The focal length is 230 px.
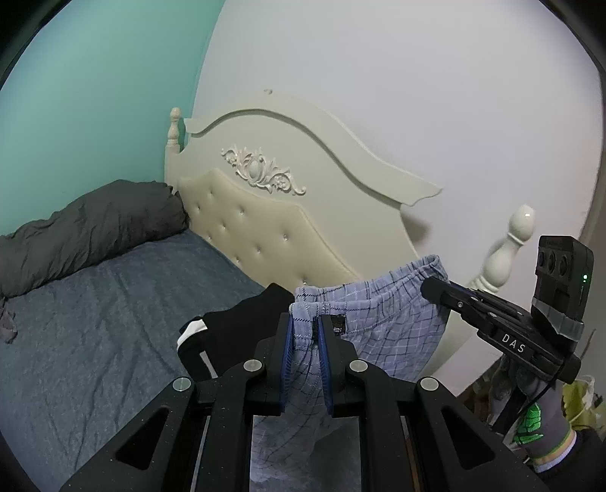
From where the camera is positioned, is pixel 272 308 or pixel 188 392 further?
pixel 272 308

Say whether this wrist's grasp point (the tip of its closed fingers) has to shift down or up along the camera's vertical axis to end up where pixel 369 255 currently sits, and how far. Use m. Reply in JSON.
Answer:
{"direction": "up", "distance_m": 0.039}

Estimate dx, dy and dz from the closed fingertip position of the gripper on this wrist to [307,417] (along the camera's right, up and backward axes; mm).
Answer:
(3, -74, 0)

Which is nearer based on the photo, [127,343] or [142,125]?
[127,343]

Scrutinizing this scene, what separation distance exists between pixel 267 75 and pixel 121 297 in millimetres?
927

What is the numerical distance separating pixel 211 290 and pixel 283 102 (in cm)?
62.7

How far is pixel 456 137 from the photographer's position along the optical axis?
0.394m

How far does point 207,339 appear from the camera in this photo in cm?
37.7

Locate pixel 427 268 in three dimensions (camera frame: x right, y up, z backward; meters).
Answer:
(0.109, -0.010, -0.186)

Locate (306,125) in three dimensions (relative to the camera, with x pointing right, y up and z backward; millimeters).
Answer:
(6, 317, -496)

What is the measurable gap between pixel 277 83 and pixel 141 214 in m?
0.713

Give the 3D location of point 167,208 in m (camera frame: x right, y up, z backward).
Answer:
(-0.571, 0.205, -0.843)

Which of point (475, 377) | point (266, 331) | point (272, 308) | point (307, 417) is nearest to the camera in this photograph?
point (307, 417)

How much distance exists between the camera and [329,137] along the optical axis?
18.63 inches

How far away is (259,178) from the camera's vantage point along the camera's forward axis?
2.149 ft

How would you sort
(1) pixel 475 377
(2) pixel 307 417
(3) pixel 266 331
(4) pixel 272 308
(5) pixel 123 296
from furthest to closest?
(5) pixel 123 296
(1) pixel 475 377
(4) pixel 272 308
(3) pixel 266 331
(2) pixel 307 417

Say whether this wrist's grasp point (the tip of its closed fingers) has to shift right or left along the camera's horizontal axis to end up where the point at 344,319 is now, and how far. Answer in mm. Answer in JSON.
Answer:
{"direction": "right", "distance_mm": 27}

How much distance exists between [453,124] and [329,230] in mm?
413

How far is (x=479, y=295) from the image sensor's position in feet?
0.601

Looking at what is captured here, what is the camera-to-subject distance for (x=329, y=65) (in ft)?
1.650

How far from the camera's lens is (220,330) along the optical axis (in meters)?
0.352

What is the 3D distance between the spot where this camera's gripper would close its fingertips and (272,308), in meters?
0.295

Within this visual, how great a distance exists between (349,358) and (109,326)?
2.518ft

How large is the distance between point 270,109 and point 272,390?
65.6 centimetres

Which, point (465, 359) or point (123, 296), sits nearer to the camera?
point (465, 359)

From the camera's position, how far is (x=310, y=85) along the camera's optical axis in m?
0.565

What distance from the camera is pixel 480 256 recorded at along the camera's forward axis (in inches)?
17.47
